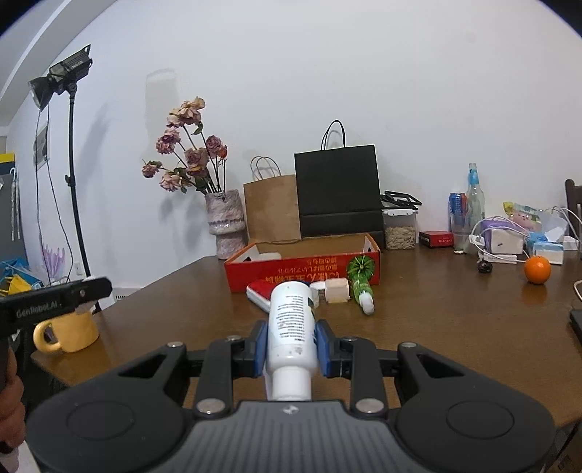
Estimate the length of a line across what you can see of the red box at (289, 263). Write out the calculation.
True size ≈ 32.2 cm
Edges: (224, 267), (379, 258)
Size in the image = √((379 - 224)² + (267 - 258)²) = 155 px
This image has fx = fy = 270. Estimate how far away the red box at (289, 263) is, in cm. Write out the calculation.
Distance = focal length × true size / size in the image = 270 × 32.2 / 155 = 56.1 cm
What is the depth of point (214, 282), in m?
0.69
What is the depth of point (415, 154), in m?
0.78
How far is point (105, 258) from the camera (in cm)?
129.5
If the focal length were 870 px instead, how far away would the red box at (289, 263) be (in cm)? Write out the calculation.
Distance = focal length × true size / size in the image = 870 × 32.2 / 155 = 180.7 cm
